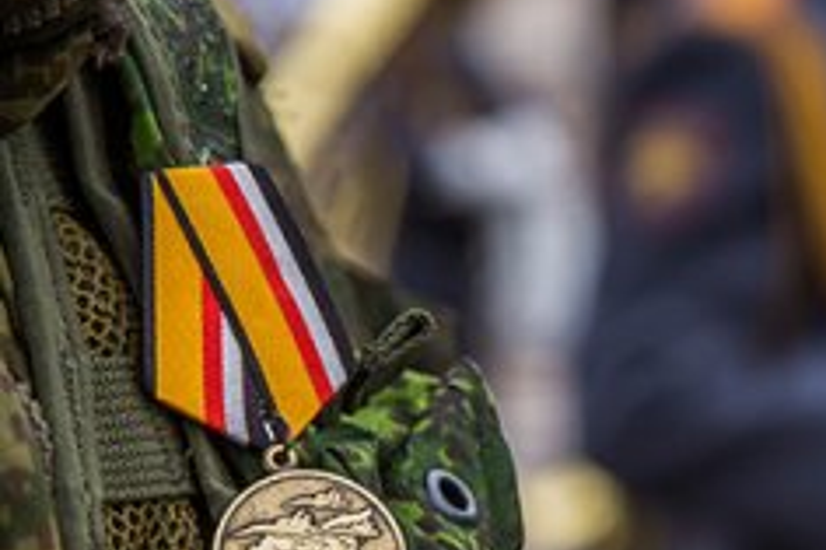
Operator: 33 centimeters: is the medal ribbon @ [236, 306] farther than that from the camera?
Robot: Yes.
Operator: Compute the depth of pixel [85, 253] in camera coordinates. [centimeters] Answer in a sentence.
Robot: Pixel [85, 253] lies at roughly 75.8 centimeters from the camera.
Operator: camera to pixel [285, 467] distance pls
[centimeters] Answer in a sentence.
Robot: From the lens, pixel [285, 467] is about 76.3 centimeters away.
Operator: How far apart are the medal ribbon @ [236, 306] and pixel [418, 478] in real space, point to point? [centimeters] Answer in a sentence.
Robot: As the crow flies, the medal ribbon @ [236, 306] to pixel [418, 478] is 4.2 centimeters.
Operator: Straight-line distance, pixel [85, 253] to pixel [50, 243]? [centimeters] Answer in a sentence.
Robot: Pixel [85, 253] and pixel [50, 243] are 1.1 centimeters apart.
Operator: Depth estimate for pixel [50, 243], please. [centimeters] Answer in a sentence.
Robot: The distance between the lens and pixel [50, 243] is 74.7 centimeters.
Operator: Tell me the distance from the viewpoint to pixel [418, 478]. [centimeters] Answer in a sentence.
Robot: Pixel [418, 478] sits 78.3 centimeters from the camera.
